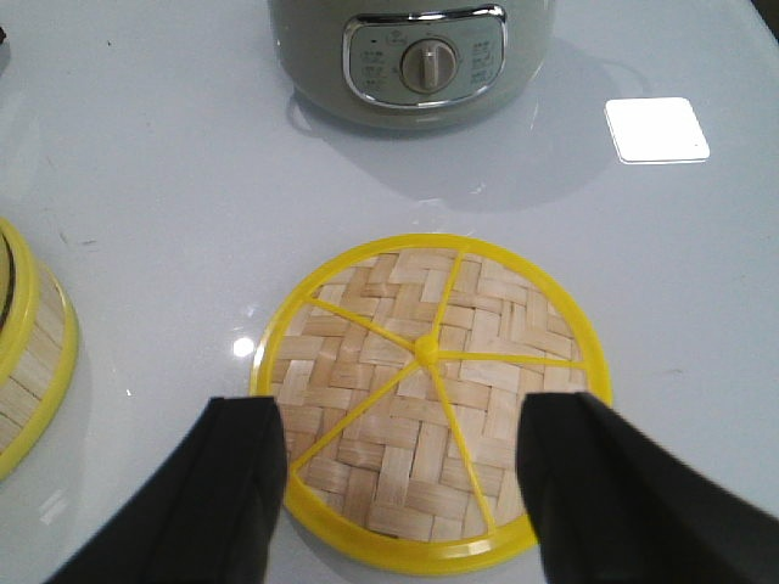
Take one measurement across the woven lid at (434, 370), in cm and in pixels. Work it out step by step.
True size: about 21.9 cm
Endpoints: (341, 549), (499, 248)
Size in pixels = sqrt((499 - 341)^2 + (549 - 248)^2) = 340 px
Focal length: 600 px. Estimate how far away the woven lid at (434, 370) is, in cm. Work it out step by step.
Distance = focal length * true size / size in pixels = 600 * 21.9 / 340 = 38.6 cm
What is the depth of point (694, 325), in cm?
40.6
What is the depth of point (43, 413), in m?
0.37
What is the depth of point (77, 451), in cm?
36.9
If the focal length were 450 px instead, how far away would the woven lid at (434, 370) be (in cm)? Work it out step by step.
Distance = focal length * true size / size in pixels = 450 * 21.9 / 340 = 29.0 cm
